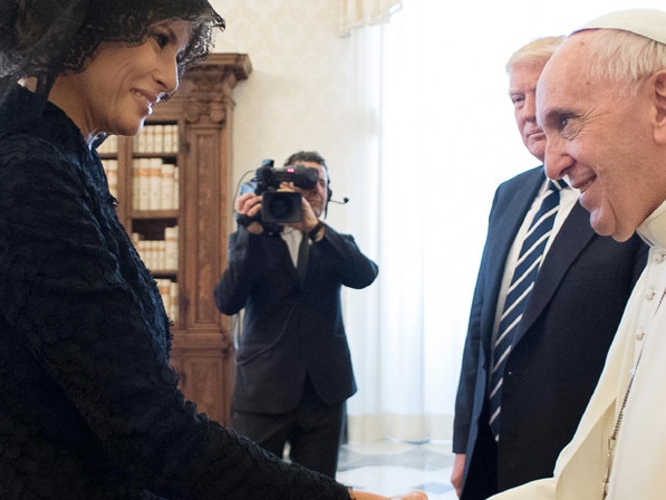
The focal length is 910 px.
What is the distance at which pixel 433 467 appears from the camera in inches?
235

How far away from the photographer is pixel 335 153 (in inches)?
283

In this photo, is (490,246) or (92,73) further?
(490,246)

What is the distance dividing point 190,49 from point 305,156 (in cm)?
215

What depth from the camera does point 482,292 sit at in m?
2.52

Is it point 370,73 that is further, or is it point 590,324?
point 370,73

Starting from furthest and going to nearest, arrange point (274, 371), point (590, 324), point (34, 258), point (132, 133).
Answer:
point (274, 371) > point (590, 324) > point (132, 133) > point (34, 258)

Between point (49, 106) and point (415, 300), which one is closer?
point (49, 106)

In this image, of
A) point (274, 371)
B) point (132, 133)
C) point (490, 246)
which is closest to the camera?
point (132, 133)

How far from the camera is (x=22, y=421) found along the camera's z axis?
3.69ft

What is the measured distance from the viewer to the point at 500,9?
701 cm

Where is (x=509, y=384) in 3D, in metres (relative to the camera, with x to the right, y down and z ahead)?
(0.43, 0.32, 2.17)

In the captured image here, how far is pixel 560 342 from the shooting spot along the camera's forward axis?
2.12 m

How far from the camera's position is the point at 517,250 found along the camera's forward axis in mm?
2374

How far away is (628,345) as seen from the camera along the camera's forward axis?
1.53 m

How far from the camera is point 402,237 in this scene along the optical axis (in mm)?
6995

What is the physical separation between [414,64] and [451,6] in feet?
1.74

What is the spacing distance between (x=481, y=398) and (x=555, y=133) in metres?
1.02

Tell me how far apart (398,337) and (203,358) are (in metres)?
1.48

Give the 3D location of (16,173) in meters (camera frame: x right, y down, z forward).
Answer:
(-0.37, -0.09, 1.11)

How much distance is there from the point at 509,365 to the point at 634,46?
0.99m

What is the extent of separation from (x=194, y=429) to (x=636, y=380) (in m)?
0.68

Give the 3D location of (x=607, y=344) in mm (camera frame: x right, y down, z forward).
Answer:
(648, 222, 2104)
